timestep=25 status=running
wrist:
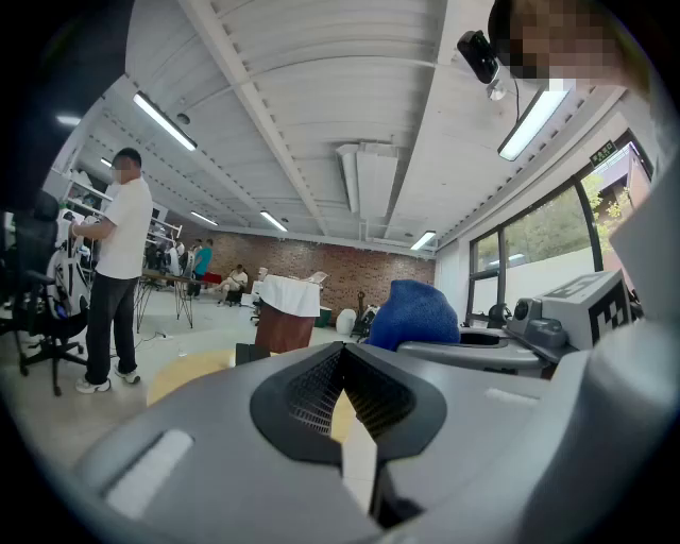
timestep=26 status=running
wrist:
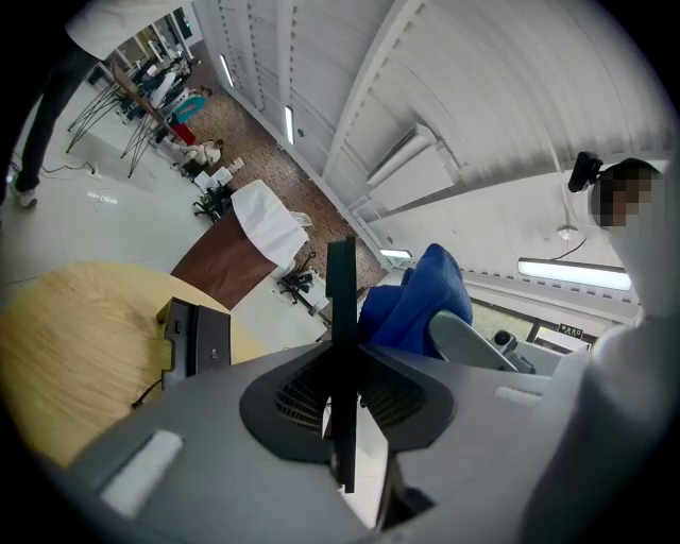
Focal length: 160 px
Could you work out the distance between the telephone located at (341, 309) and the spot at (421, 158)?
~6.7 ft
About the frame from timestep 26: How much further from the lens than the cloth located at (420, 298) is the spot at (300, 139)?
~11.0 ft
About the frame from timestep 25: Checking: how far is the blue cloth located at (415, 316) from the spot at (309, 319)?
~3.5 ft
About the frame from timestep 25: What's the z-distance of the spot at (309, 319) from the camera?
~3.6 ft
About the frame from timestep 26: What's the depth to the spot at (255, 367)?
~0.2 ft
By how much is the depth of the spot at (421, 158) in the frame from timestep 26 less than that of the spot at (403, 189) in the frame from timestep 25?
2.8 ft
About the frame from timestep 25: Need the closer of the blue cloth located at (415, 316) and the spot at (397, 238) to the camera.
the blue cloth located at (415, 316)
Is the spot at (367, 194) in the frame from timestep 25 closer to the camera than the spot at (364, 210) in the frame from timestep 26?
yep
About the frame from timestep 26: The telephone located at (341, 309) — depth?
~0.3 ft
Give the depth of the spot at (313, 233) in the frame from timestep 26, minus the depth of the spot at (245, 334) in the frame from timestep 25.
5.7 ft
